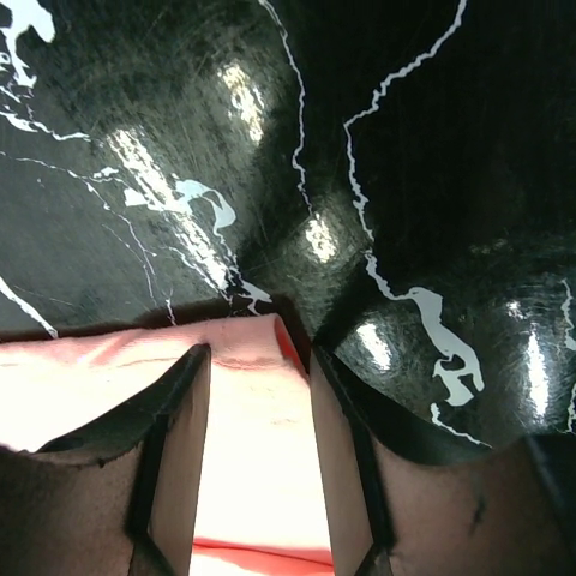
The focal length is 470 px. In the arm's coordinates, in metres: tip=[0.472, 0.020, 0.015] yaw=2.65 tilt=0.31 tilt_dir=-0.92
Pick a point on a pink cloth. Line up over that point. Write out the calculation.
Pink cloth: pixel (261, 522)
Going straight down, the gripper lands at: (258, 354)
Gap right in the image ≈ -0.004 m
Gap up in the image ≈ -0.160 m
Image right, in the arm's axes = (cos(yaw), sin(yaw)) = (cos(2.65), sin(2.65)) = (-0.882, 0.472)
Image up, in the arm's axes = (-sin(yaw), cos(yaw)) = (-0.472, -0.882)
Move = gap right × image right + gap up × image up = -0.004 × (-0.882, 0.472) + (-0.160) × (-0.472, -0.882) = (0.079, 0.139) m
Goal = tip + move = (0.472, 0.020) + (0.079, 0.139) = (0.551, 0.159) m
Length of the move = √(0.079² + 0.139²) = 0.160 m
Already lined up (within 0.02 m)? 0.160 ≥ 0.02, so no
